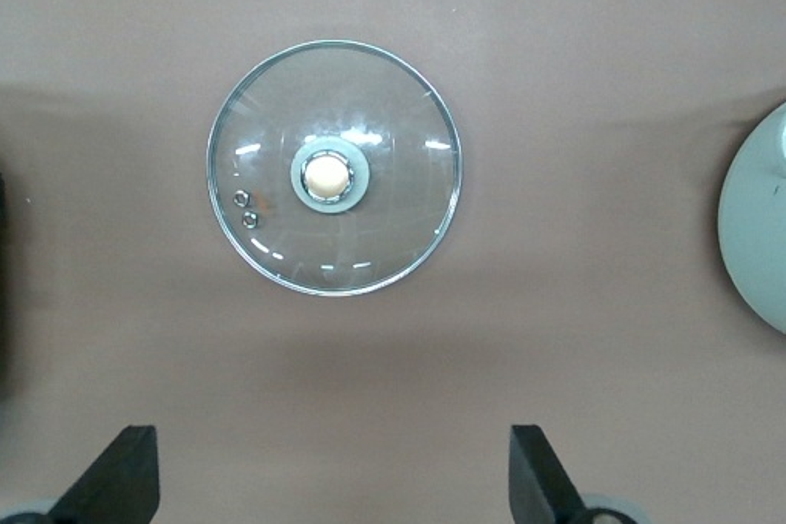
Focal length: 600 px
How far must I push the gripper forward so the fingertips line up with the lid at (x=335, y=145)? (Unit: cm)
Approx. 37.6 centimetres.
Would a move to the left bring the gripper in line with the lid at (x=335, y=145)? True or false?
True.
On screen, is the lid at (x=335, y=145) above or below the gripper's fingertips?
Above.
